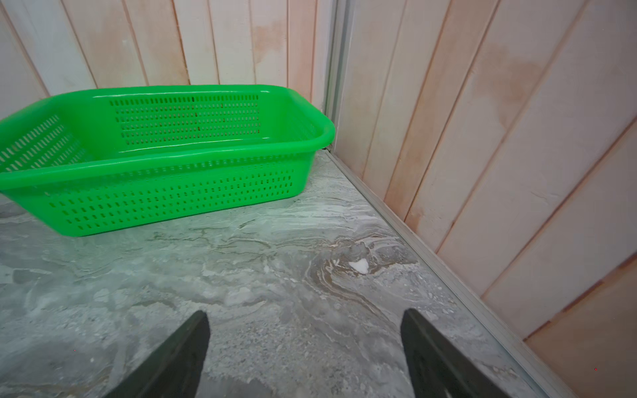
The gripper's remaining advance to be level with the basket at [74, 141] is 26.6 cm.
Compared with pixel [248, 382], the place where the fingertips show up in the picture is higher.
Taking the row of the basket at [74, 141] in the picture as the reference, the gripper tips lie below it.
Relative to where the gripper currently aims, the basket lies 33.0 cm to the left and 0.7 cm up.
